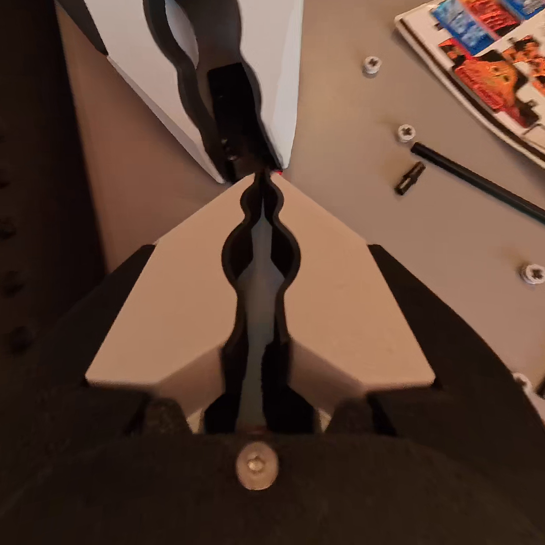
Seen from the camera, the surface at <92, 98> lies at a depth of 165 millimeters.
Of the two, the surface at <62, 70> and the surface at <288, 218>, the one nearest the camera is the surface at <288, 218>.
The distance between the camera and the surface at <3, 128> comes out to 143 millimeters.
